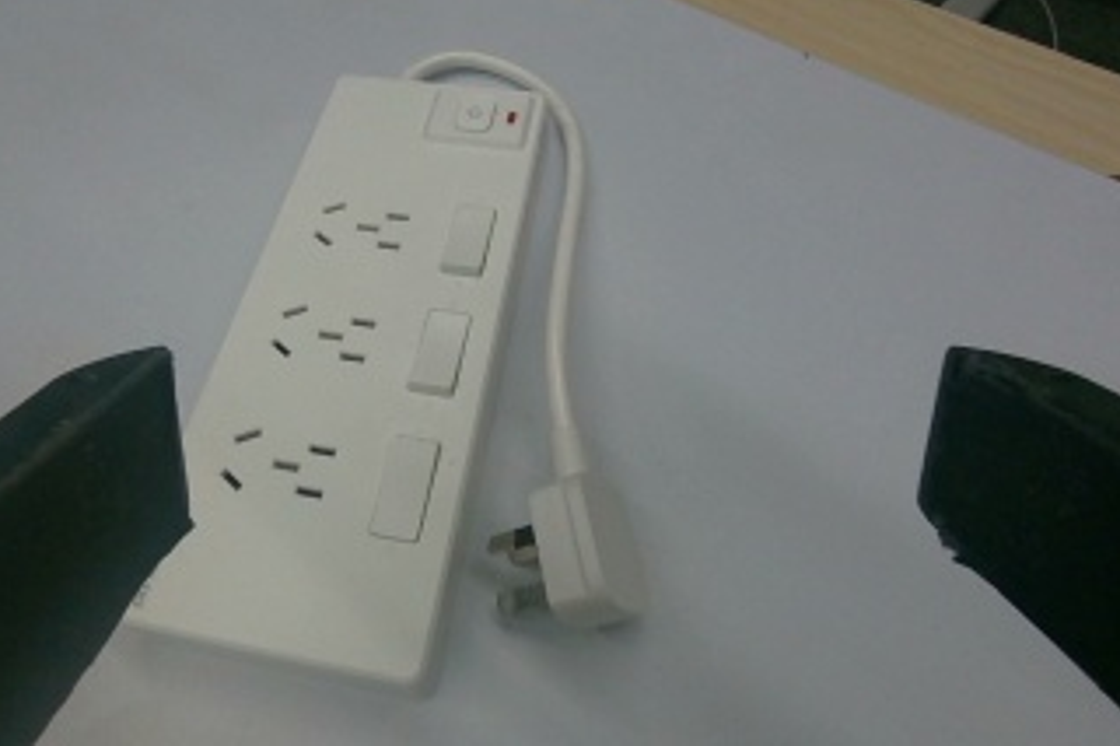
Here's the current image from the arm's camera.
Q1. Going by the picture, should the power strip at pixel [341, 411] be shifted left or right to make it more off-centre?
A1. left

Q2. To drag a selection box from the center of the power strip at pixel [341, 411] to the center of the plug at pixel [575, 544] in top-origin pixel coordinates, would the y displacement be positive or negative?
A2. positive

Q3. Looking at a see-through print of this image from the printed side, is the plug at pixel [575, 544] to the left or right of the power strip at pixel [341, 411]?
A3. right

